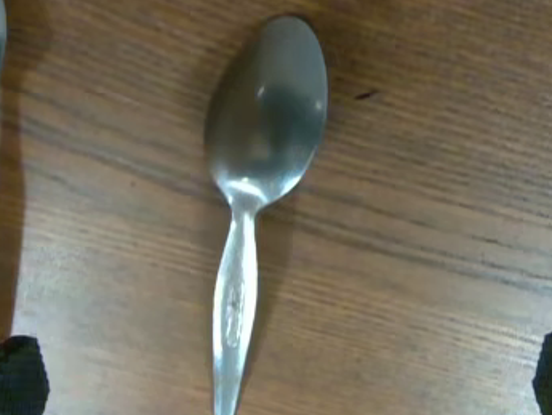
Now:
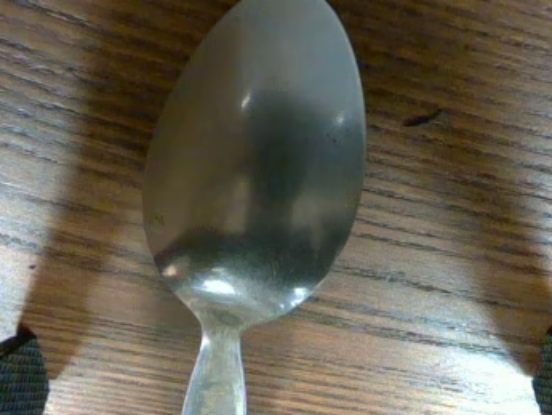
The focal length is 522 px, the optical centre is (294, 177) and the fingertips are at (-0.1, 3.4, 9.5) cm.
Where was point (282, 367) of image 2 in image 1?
[283, 266]
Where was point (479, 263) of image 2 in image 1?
[409, 193]
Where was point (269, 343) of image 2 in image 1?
[276, 247]
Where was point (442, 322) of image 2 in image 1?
[388, 237]
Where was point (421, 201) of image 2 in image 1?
[368, 148]
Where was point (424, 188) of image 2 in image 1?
[370, 139]
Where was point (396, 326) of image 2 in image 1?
[357, 237]
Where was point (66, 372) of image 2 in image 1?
[143, 262]
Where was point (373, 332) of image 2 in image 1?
[343, 241]
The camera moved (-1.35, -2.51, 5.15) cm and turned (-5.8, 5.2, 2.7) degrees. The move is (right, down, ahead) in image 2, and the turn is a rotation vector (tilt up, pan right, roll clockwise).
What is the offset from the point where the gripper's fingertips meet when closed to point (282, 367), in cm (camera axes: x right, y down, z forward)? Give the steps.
Match in image 1: (283, 266)
Lens distortion: small
With the camera's turn undone = (283, 266) rotated by (5.8, -5.2, -2.7) degrees = (239, 214)
Disparity in y = 214 − 367 = -153 px
Pixels from centre = 214 − 177 = 37 px
Depth = (focal length × move down − pixels from centre × move ahead) ÷ disparity = (522 × (-2.51) − 37 × 5.15) ÷ (-153) = (-1310.22 − 190.55) ÷ (-153) = -1500.77 ÷ (-153) = 9.8 cm
Right of the camera = (x − centre x) × depth ÷ focal length = (282 − 294) × 9.8 ÷ 522 = -0.2 cm
Down from the camera = (y − centre y) × depth ÷ focal length = (367 − 177) × 9.8 ÷ 522 = 3.6 cm
Offset = (right, down, depth) − fingertips = (-0.2, 3.6, 9.8) − (-0.1, 3.4, 9.5) = (-0.1, 0.2, 0.3) cm
Between the fingers? yes
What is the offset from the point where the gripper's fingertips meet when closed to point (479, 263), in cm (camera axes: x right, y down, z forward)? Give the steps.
Match in image 1: (409, 193)
Lens distortion: small
With the camera's turn undone = (409, 193) rotated by (5.8, -5.2, -2.7) degrees = (360, 136)
Disparity in y = 136 − 263 = -127 px
Pixels from centre = 136 − 177 = -41 px
Depth = (focal length × move down − pixels from centre × move ahead) ÷ disparity = (522 × (-2.51) − (-41) × 5.15) ÷ (-127) = (-1310.22 − (-211.15)) ÷ (-127) = -1099.07 ÷ (-127) = 8.7 cm
Right of the camera = (x − centre x) × depth ÷ focal length = (479 − 294) × 8.7 ÷ 522 = 3.1 cm
Down from the camera = (y − centre y) × depth ÷ focal length = (263 − 177) × 8.7 ÷ 522 = 1.4 cm
Offset = (right, down, depth) − fingertips = (3.1, 1.4, 8.7) − (-0.1, 3.4, 9.5) = (3.2, -2.0, -0.8) cm
Between the fingers? no
